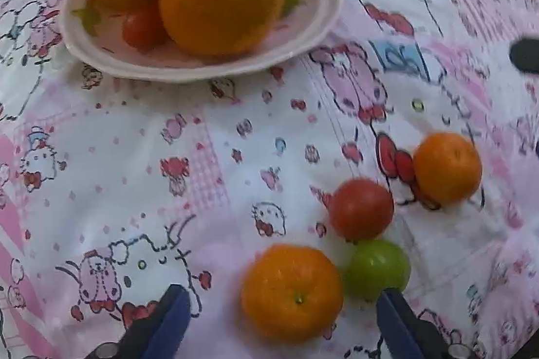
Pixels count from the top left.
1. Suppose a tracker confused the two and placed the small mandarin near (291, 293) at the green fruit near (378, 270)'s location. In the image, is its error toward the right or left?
Right
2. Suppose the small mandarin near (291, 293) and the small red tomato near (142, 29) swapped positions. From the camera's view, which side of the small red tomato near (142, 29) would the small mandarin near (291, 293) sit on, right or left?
Left
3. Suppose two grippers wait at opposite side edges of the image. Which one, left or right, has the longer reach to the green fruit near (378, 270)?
Left
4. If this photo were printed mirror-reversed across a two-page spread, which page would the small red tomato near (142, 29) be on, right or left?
Right
